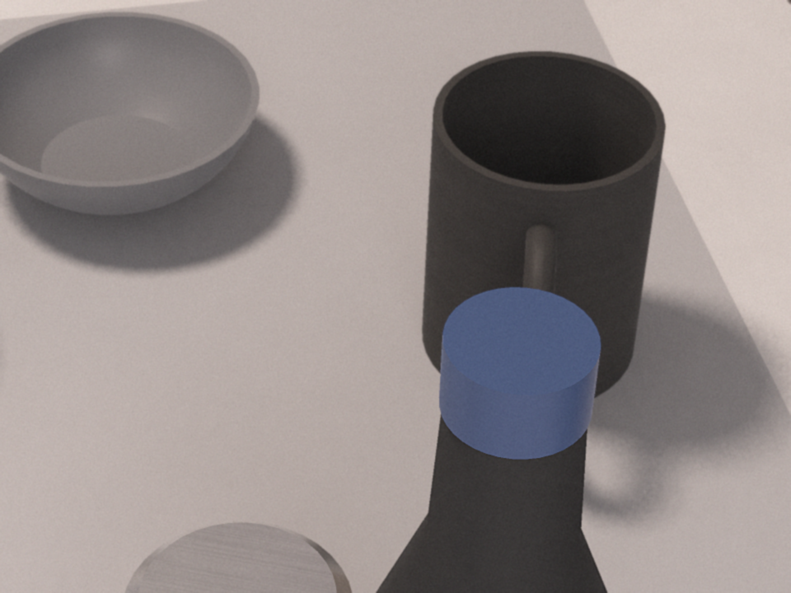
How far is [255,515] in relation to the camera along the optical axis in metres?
0.66

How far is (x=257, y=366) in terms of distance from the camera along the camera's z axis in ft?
2.35

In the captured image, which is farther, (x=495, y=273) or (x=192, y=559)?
(x=495, y=273)

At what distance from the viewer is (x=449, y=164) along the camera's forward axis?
0.66 metres

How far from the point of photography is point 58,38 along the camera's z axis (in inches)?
31.82

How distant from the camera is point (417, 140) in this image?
815 mm

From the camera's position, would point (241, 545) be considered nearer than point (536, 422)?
No

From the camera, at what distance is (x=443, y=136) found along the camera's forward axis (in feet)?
2.16

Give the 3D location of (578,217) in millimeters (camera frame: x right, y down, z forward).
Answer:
(57, -25, 648)

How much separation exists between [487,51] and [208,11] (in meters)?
0.12

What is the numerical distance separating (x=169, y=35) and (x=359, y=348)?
6.64 inches

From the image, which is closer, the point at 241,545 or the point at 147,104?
the point at 241,545

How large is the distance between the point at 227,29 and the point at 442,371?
50.0 centimetres

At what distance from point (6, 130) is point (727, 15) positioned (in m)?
0.32

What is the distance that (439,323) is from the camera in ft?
2.30

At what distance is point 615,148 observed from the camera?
2.311 ft

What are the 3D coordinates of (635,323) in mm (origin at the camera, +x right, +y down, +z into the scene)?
(83, 9, 709)

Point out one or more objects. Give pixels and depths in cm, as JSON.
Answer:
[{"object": "mug", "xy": [540, 224], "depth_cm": 64.8}]
